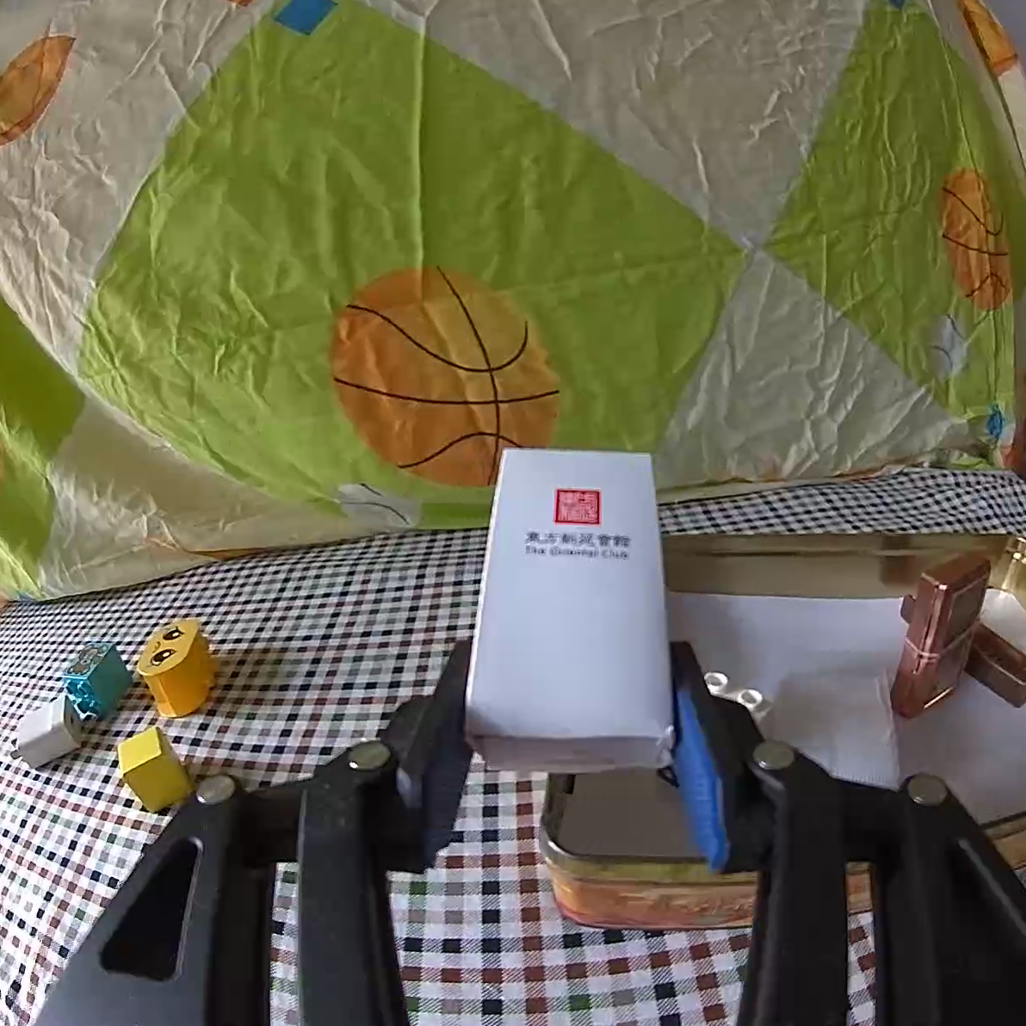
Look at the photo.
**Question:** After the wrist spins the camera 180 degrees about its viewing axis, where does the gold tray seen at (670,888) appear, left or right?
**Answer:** left

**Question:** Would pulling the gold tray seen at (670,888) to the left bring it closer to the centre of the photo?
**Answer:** yes

